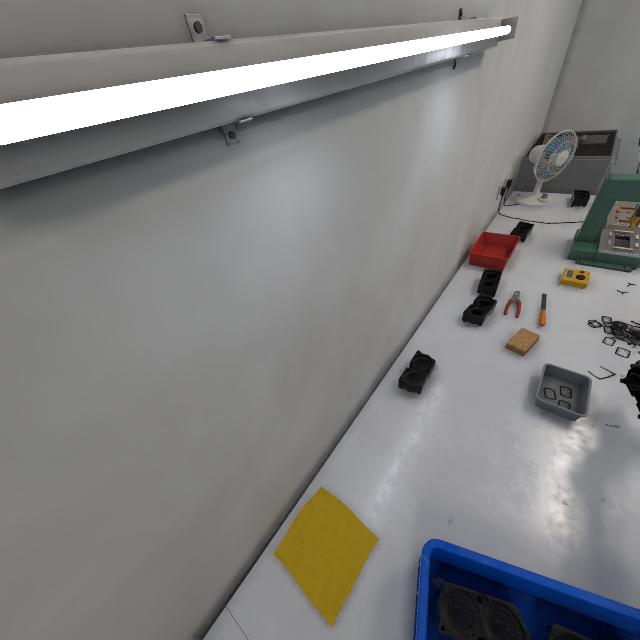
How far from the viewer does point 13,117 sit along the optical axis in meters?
0.156

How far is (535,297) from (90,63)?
146.9cm

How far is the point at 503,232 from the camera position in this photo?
5.286ft

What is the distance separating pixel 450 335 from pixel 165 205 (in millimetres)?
1077

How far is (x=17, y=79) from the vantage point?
0.563 ft

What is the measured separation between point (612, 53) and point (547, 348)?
2.442 meters

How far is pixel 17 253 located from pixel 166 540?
46.4 centimetres

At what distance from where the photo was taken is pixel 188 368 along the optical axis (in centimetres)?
37.2

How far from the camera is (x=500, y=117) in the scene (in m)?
1.186

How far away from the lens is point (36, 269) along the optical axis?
0.228 metres

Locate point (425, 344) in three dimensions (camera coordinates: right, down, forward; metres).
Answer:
(0.416, 0.097, 1.088)

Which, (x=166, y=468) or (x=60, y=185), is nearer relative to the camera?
(x=60, y=185)

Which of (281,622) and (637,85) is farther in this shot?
(637,85)

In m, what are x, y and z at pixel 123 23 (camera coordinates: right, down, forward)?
(-0.158, -0.239, 0.222)

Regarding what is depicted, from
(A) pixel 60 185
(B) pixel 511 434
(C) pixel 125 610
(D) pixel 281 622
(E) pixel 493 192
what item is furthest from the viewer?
(E) pixel 493 192

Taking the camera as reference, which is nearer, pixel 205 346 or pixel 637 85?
pixel 205 346

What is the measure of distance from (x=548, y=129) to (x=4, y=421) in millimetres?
3427

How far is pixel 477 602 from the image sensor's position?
52.8cm

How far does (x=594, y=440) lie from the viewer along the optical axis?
74.9 centimetres

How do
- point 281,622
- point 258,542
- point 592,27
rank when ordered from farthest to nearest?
point 592,27
point 258,542
point 281,622

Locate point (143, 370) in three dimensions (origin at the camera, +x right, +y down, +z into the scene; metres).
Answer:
(-0.208, 0.060, 0.325)

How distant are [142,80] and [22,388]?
0.921 ft

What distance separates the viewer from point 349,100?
17.63 inches
